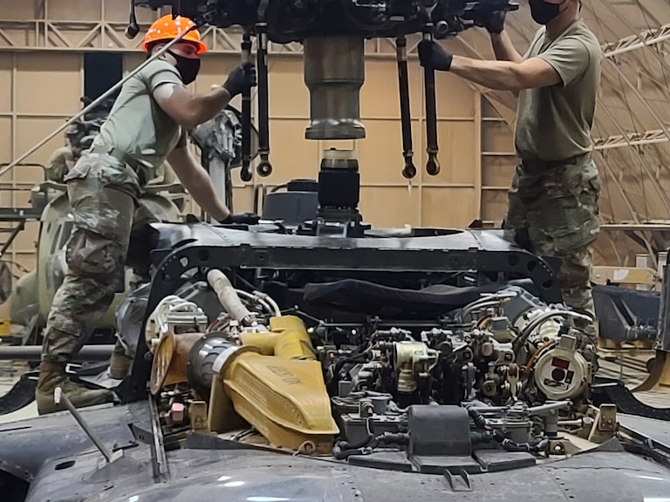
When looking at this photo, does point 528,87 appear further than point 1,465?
Yes

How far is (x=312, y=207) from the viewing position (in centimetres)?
746

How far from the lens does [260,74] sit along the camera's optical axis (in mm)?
5369

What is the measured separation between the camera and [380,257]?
16.6 ft

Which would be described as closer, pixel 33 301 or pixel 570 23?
pixel 570 23

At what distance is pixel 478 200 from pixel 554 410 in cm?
2315

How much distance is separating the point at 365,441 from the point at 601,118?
2056 cm

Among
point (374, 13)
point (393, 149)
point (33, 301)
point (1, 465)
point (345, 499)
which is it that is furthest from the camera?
point (393, 149)

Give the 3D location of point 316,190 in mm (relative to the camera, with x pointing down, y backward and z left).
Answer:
(-412, -7852, 127)

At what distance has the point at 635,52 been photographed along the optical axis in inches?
799

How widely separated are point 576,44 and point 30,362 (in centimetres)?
672

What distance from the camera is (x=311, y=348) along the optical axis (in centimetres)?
437

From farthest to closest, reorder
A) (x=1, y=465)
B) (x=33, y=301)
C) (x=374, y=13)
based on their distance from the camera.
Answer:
(x=33, y=301)
(x=374, y=13)
(x=1, y=465)

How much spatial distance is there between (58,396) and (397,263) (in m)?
1.72

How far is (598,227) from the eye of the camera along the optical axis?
19.9ft

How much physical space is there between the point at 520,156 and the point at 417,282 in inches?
41.3

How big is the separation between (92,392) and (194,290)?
1.43 meters

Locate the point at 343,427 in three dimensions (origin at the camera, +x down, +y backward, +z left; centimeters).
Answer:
(58, -380, -3)

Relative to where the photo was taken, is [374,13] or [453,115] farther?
[453,115]

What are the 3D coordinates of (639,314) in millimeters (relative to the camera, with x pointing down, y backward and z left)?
(785, -14381, -3775)

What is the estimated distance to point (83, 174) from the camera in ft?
21.5

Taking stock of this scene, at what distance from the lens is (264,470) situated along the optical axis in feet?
11.0

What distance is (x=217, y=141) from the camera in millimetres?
10457
